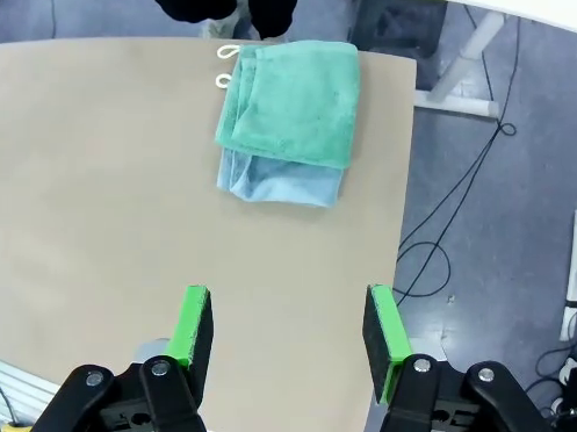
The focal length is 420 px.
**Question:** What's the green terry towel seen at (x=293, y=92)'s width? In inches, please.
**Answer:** 7.2 in

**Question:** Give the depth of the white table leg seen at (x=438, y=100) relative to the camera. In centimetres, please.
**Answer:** 137.5 cm

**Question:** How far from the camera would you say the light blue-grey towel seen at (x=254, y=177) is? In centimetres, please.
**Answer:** 57.5 cm

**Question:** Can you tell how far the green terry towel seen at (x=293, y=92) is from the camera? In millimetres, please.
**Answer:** 550 mm

